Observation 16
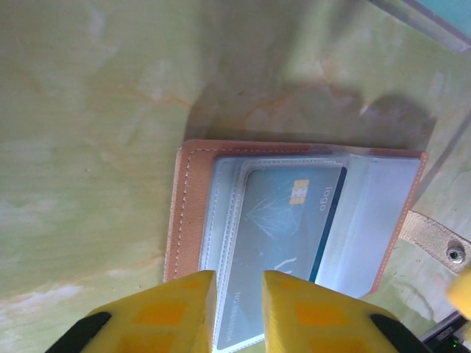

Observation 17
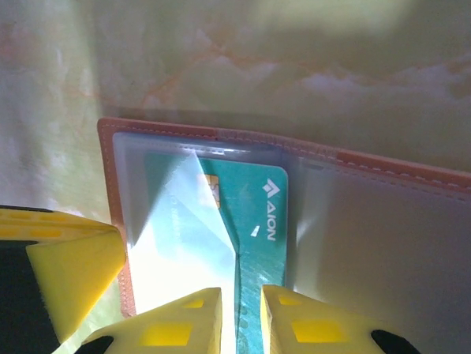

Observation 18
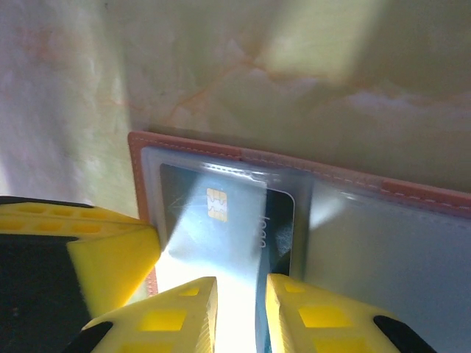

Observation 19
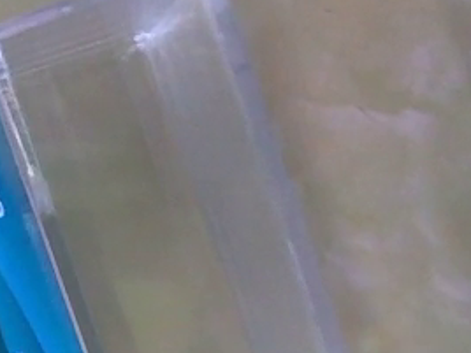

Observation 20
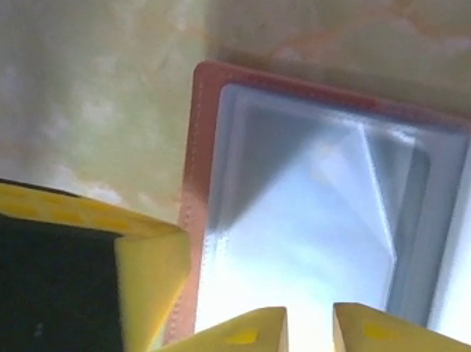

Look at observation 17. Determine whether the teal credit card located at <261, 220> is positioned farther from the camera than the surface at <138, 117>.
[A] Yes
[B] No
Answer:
B
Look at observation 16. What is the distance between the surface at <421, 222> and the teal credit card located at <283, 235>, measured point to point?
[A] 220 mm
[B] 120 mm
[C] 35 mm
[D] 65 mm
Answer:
B
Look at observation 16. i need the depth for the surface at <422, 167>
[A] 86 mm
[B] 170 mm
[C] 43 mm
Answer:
B
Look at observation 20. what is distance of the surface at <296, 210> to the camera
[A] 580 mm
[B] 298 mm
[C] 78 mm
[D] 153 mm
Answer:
D
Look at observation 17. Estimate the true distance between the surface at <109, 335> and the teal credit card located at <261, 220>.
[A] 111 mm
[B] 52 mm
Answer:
B
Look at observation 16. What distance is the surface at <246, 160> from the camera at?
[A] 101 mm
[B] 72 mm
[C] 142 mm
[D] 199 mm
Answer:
A
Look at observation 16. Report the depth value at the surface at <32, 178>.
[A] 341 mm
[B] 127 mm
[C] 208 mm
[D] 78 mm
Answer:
D
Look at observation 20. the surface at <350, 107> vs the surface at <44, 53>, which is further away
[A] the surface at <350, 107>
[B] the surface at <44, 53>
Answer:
B
